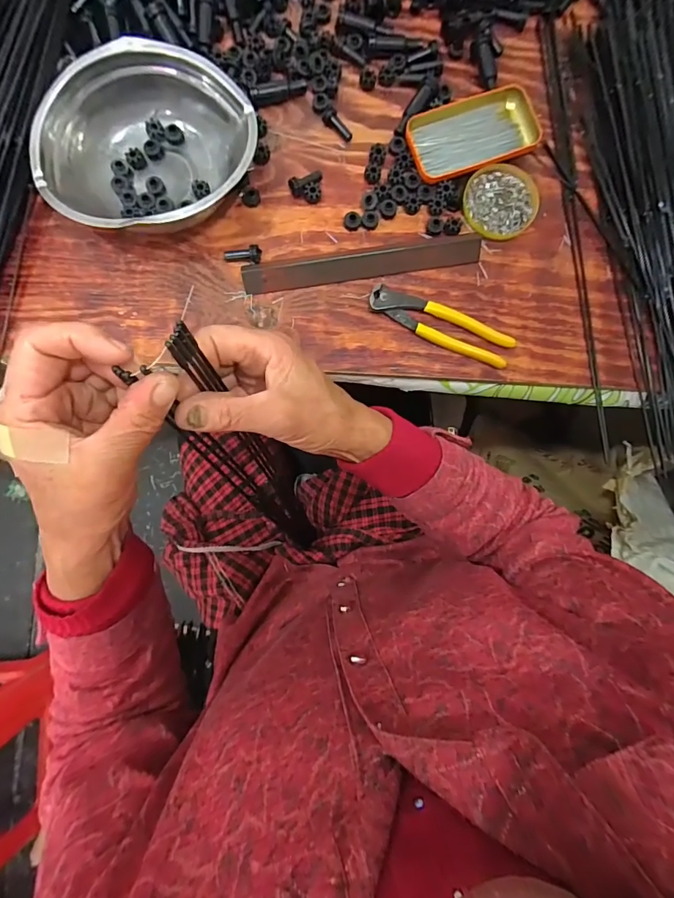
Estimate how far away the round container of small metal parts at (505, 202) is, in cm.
47.7
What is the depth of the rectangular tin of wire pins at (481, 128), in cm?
47.6
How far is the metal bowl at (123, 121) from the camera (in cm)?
44.0
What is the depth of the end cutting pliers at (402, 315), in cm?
46.3
